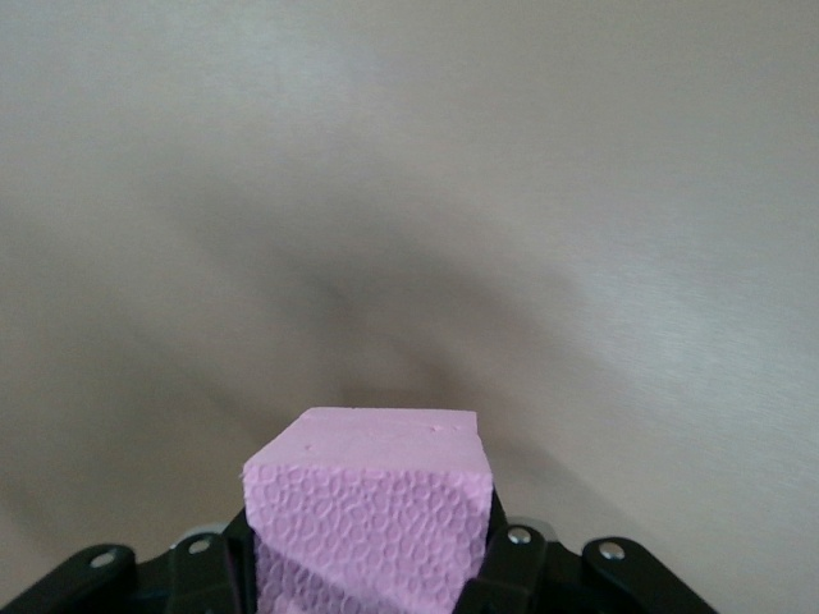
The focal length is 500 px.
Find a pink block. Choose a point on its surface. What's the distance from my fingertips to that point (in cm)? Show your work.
Where the fingertips would meet: at (379, 489), depth ≈ 16.4 cm
Pink block: at (367, 502), depth ≈ 11.2 cm
Forward = object depth - fingertip depth = 11.2 - 16.4 = -5.2 cm
Right of the fingertips ≈ 0.1 cm
Down from the fingertips ≈ -1.6 cm
Total distance = √(forward² + right² + down²) = √((-5.2)² + 0.1² + (-1.6)²) = 5.4 cm
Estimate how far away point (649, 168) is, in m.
0.200
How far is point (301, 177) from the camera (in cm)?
23.4
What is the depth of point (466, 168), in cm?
21.6
